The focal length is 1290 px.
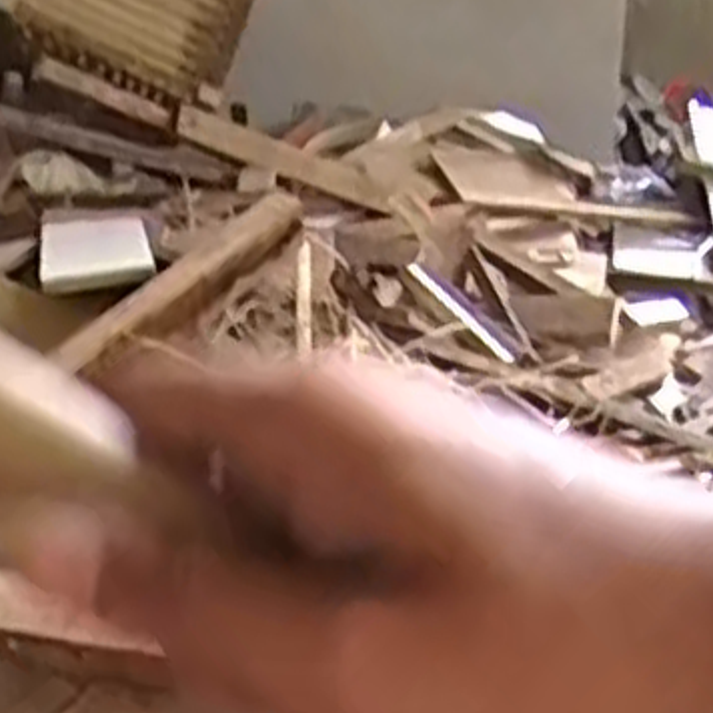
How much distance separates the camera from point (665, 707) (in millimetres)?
211

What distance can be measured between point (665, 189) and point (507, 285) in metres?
0.485

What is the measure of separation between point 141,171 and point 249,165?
0.142 meters

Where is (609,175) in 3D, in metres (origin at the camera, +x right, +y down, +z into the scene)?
(0.372, -0.260, 1.954)

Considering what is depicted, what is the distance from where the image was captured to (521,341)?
147.9cm

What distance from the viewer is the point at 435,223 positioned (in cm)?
165.0

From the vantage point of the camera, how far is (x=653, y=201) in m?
1.926

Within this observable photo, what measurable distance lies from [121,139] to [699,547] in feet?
5.158

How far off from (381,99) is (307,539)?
6.289ft

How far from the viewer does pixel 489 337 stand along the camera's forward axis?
147.2cm

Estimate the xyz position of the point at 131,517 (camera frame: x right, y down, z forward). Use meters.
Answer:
(-0.039, 0.028, 0.218)

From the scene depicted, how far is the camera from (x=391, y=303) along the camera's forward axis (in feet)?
4.708

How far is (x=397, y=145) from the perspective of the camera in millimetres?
1897

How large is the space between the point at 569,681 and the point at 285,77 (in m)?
1.977

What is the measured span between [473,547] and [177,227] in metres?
1.421

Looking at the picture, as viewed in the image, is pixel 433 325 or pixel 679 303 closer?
pixel 433 325

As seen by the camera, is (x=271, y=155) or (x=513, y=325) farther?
(x=271, y=155)

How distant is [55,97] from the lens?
5.635 feet

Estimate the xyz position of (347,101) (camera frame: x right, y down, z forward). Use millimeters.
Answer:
(-14, -393, 2102)

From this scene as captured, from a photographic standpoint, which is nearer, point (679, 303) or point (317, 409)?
point (317, 409)

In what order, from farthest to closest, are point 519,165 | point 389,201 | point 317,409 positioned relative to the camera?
point 519,165 > point 389,201 > point 317,409

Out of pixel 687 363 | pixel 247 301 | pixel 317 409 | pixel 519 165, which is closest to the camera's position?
pixel 317 409

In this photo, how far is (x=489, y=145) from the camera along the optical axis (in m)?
1.980
